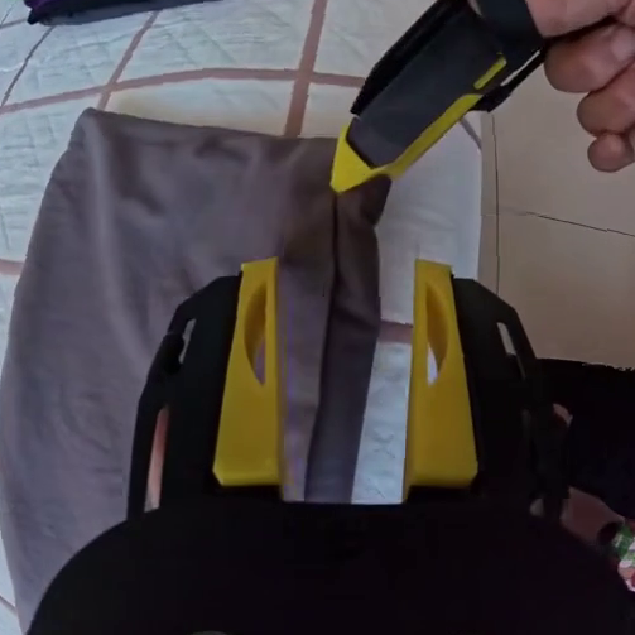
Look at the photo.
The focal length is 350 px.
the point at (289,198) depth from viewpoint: 20.9 cm
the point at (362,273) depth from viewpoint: 21.0 cm
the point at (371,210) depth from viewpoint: 21.4 cm
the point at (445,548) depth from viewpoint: 4.9 cm
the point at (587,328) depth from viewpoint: 80.6 cm
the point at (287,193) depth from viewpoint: 20.9 cm
